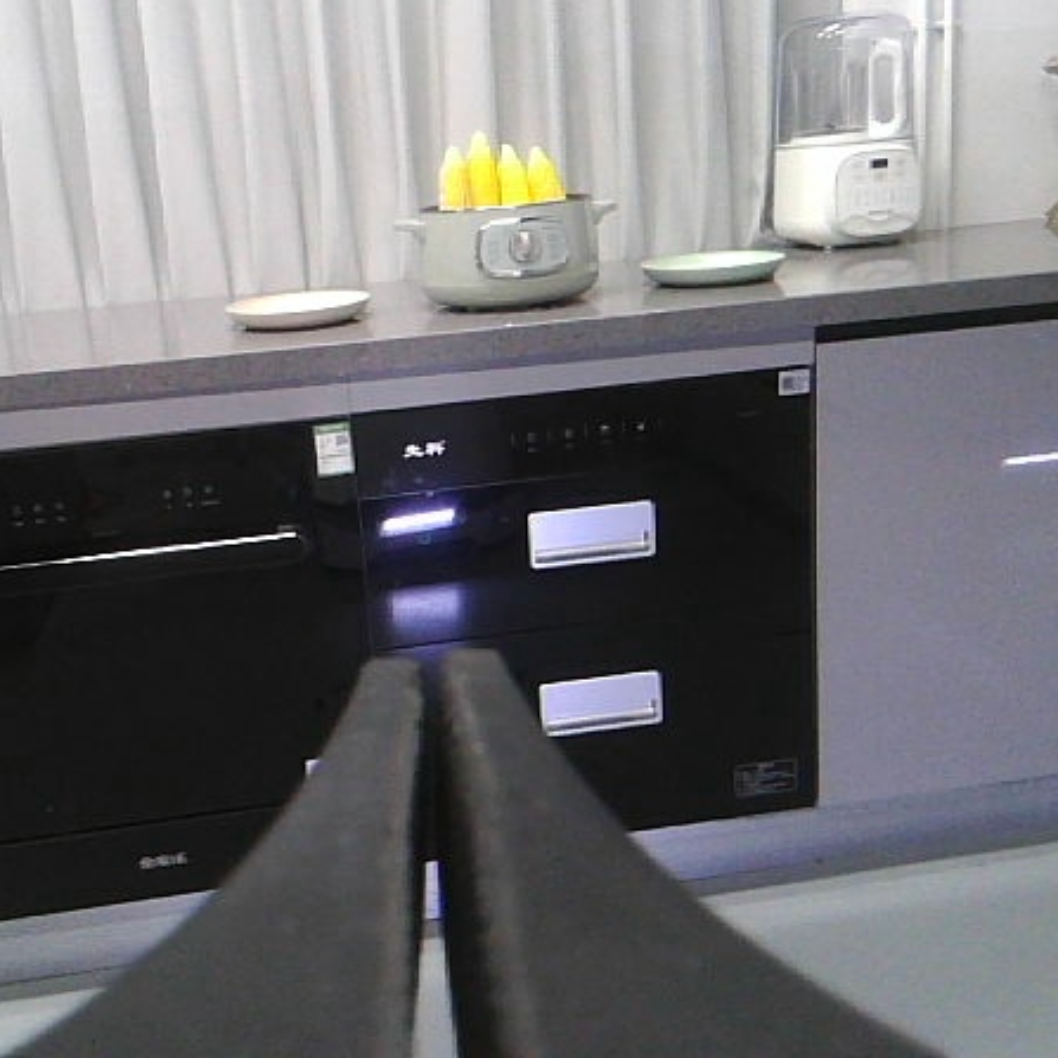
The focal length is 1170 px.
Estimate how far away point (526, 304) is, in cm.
151.1
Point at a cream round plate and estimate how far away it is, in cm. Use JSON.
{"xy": [323, 306], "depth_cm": 160.2}
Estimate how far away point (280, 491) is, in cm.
142.3
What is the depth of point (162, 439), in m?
1.391
